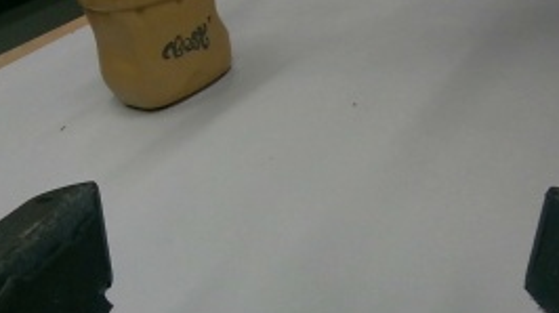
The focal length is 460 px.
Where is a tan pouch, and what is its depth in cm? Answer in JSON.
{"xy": [150, 11], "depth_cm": 24.4}
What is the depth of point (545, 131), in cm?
21.2
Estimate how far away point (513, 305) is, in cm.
14.9
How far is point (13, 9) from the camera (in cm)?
153.6
